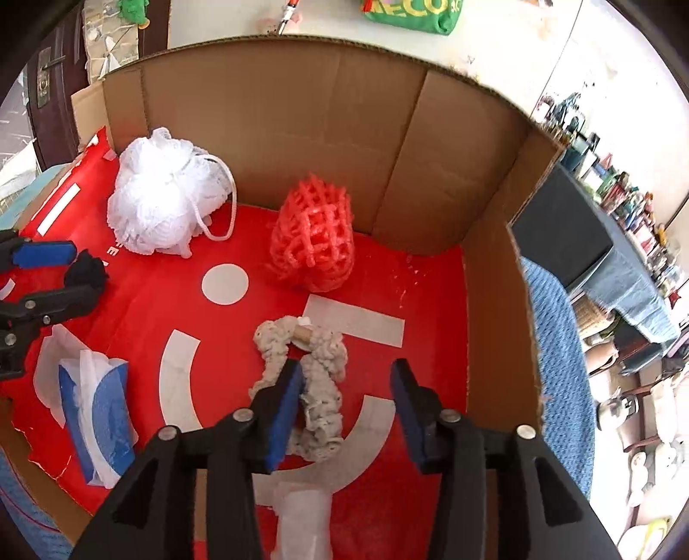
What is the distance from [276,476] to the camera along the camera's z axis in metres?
0.107

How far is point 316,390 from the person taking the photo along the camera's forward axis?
0.113m

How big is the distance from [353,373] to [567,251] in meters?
0.836

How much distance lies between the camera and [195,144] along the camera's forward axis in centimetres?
15.4

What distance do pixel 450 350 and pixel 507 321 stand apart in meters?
0.046

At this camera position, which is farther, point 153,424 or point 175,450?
point 153,424

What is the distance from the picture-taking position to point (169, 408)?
0.110m

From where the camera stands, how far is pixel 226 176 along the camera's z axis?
6.42 inches

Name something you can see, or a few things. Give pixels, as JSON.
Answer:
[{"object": "blue tissue pack", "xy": [95, 414]}, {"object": "beige knitted band", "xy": [319, 388]}]

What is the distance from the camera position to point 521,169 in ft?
0.372

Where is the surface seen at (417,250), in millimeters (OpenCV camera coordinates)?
(56, -39, 200)

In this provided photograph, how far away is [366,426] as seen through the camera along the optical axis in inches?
5.17

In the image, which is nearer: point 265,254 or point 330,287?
point 330,287

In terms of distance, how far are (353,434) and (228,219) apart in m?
0.175

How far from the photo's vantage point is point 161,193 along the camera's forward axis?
0.412ft

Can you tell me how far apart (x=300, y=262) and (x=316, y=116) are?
9.3cm

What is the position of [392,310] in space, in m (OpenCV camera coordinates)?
(0.032, 0.007, 0.175)

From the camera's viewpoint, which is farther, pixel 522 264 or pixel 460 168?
pixel 460 168
